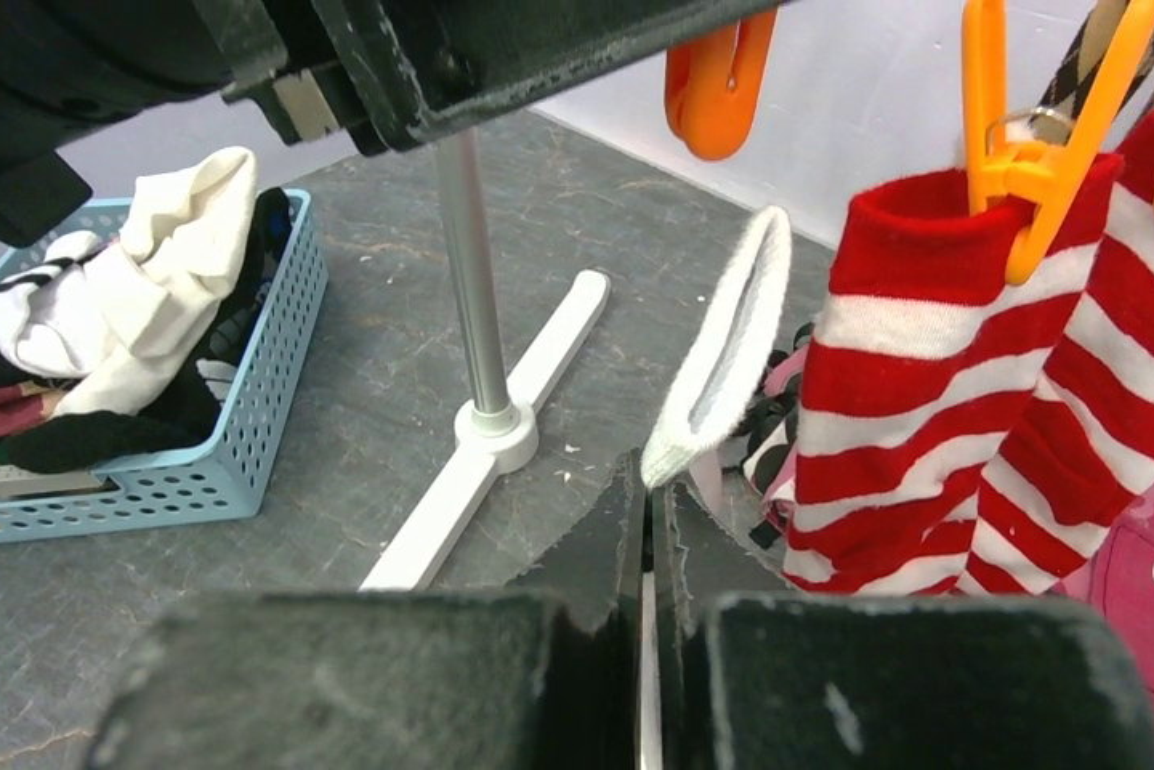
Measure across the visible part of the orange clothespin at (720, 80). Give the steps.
True size ≈ 1.8 cm
Edge pixels: (667, 68), (758, 89)
Size in pixels = sqrt((758 - 667)^2 + (89 - 68)^2) = 93 px
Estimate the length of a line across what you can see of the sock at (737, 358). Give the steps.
True size ≈ 1.4 cm
Edge pixels: (696, 340), (762, 370)
Size in pixels = sqrt((762 - 696)^2 + (370 - 340)^2) = 72 px
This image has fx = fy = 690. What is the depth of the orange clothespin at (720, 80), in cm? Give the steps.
Distance from the camera = focal length * true size / size in pixels = 690 * 1.8 / 93 = 13.4 cm
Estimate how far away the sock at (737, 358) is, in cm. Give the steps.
Distance from the camera = focal length * true size / size in pixels = 690 * 1.4 / 72 = 13.4 cm
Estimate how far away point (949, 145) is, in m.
0.592
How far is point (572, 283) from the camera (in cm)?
64.4
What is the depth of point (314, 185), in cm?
75.0
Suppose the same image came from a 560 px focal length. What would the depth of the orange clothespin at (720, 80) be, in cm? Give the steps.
Distance from the camera = focal length * true size / size in pixels = 560 * 1.8 / 93 = 10.8 cm
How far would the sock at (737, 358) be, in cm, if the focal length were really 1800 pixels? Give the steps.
Distance from the camera = focal length * true size / size in pixels = 1800 * 1.4 / 72 = 35.0 cm
